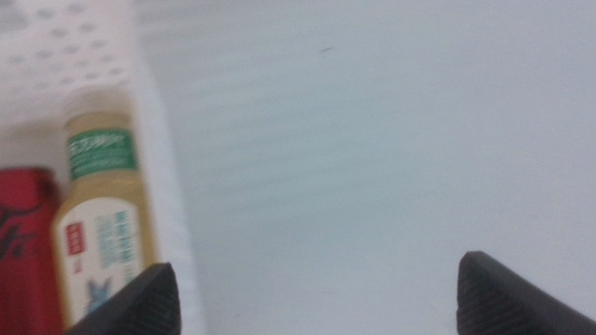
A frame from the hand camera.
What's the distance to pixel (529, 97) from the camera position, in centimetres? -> The camera sees pixel (529, 97) at a depth of 38.2 centimetres.
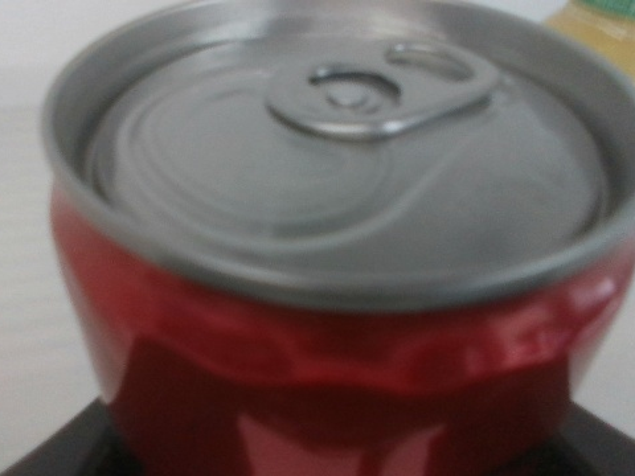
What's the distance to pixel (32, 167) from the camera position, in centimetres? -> The camera sees pixel (32, 167) at a depth of 37.7 centimetres.
